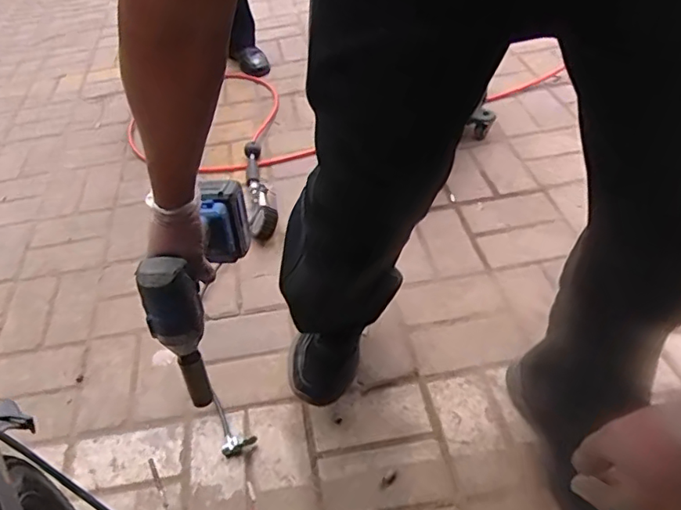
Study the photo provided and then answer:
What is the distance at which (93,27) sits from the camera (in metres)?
1.830

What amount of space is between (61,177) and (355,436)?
98.7cm

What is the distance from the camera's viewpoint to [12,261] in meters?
1.112

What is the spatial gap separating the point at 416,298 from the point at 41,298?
29.69 inches

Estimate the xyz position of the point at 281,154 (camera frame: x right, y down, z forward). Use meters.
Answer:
(-0.151, -0.257, 1.327)

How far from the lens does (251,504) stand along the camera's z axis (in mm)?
780

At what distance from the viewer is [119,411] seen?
883 mm

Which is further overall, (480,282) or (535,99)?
(535,99)

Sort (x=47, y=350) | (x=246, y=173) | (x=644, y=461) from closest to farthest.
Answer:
(x=644, y=461)
(x=47, y=350)
(x=246, y=173)

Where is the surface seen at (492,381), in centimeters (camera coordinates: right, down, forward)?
(24.5, 20.4, 89.8)

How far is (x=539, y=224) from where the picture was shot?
113.2 centimetres

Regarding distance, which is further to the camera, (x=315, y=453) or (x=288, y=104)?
(x=288, y=104)

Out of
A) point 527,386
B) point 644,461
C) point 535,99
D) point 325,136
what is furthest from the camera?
point 535,99

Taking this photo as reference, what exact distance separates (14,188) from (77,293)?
0.447 m

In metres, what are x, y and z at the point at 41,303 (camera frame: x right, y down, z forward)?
(-0.610, 0.100, 1.036)

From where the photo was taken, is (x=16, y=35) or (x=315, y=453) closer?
(x=315, y=453)

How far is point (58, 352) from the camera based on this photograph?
3.142ft

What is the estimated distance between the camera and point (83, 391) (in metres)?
0.908

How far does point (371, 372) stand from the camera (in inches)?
36.25

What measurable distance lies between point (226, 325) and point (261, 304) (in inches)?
3.13

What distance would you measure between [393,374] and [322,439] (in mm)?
167

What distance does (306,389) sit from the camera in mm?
792

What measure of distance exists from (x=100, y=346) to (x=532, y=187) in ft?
3.151
